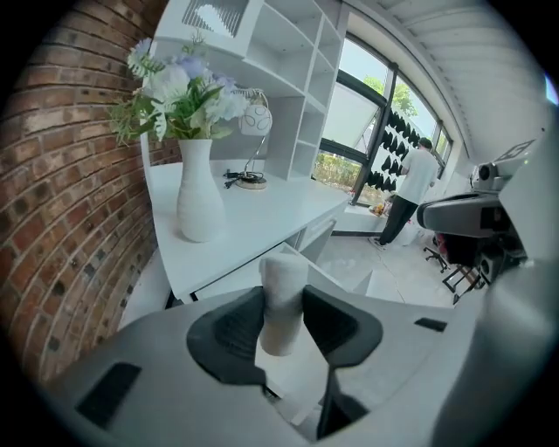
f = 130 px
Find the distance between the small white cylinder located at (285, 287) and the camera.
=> Approx. 9.0 centimeters
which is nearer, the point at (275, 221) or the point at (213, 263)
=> The point at (213, 263)
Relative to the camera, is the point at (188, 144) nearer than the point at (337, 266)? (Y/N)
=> Y
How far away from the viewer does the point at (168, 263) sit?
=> Approx. 20.3 centimeters
